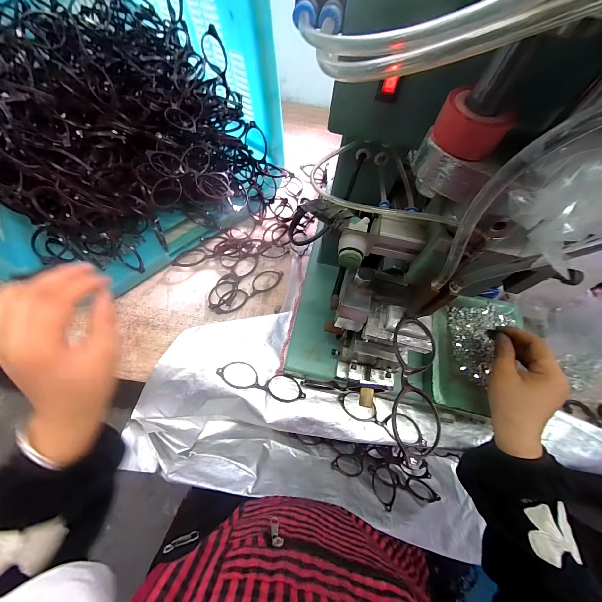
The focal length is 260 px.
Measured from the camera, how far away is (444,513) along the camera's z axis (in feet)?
1.736

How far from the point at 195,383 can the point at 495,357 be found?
17.98 inches

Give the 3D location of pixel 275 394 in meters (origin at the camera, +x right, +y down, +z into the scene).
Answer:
(-0.043, 0.155, 0.426)

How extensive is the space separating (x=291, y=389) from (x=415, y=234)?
0.322 metres

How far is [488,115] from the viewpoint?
13.1cm

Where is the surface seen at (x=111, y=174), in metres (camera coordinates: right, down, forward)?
(-0.351, -0.233, 0.475)

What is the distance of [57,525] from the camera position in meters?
0.242

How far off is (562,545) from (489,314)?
0.371 meters

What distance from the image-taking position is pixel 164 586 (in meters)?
0.195

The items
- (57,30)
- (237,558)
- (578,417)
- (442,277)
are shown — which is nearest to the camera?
(442,277)

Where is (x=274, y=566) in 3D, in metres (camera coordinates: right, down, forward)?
(-0.023, 0.228, 0.220)

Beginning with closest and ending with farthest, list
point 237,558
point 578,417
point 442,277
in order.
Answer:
point 442,277, point 237,558, point 578,417

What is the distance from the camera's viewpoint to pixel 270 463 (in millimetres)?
433

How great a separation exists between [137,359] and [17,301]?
0.278m

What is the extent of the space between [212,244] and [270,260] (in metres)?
0.131

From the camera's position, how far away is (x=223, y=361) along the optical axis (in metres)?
0.434

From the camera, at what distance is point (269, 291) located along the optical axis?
0.527 m

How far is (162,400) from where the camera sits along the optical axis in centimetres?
43.0

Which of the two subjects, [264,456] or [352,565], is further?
[264,456]

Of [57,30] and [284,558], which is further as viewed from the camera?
[57,30]

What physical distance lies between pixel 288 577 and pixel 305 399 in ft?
0.749

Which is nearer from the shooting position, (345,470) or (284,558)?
(284,558)

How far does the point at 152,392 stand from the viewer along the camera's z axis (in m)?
0.429
